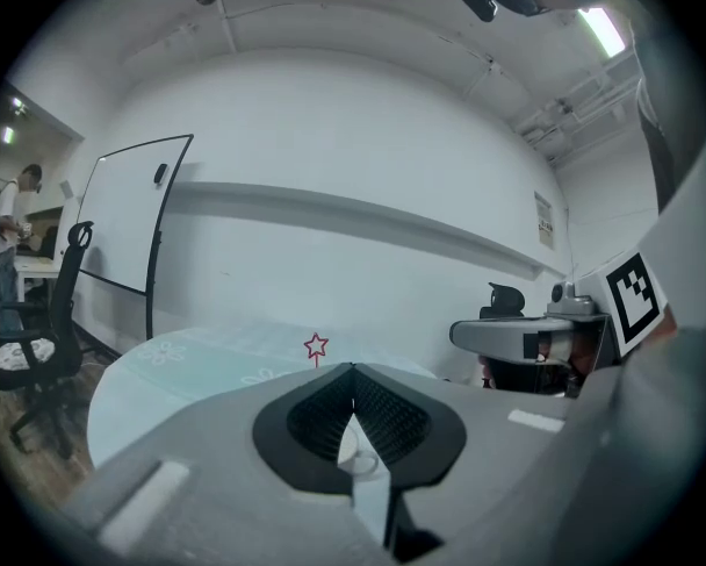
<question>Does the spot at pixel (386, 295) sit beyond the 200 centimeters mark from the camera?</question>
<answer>No</answer>
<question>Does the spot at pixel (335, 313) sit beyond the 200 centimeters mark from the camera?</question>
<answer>No</answer>
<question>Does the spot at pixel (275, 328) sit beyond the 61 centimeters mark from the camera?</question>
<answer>Yes</answer>
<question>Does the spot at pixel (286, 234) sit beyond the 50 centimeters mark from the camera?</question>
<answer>Yes</answer>
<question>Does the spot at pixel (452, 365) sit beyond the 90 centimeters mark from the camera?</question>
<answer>Yes</answer>
